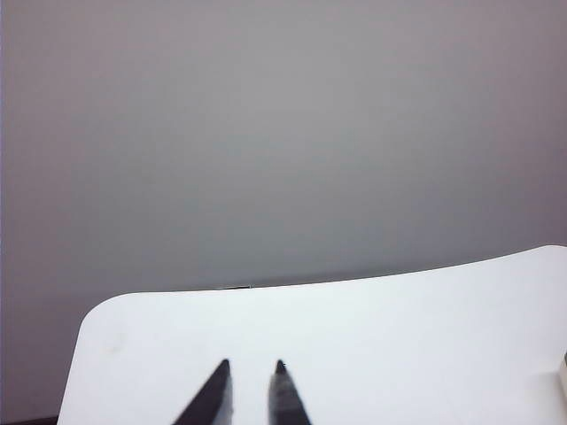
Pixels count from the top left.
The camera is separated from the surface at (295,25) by 63 centimeters.
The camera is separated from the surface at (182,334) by 43 centimeters.
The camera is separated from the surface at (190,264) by 85 centimeters.
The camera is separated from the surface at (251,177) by 76 centimeters.
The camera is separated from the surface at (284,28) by 63 centimeters.
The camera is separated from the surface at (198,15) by 59 centimeters.
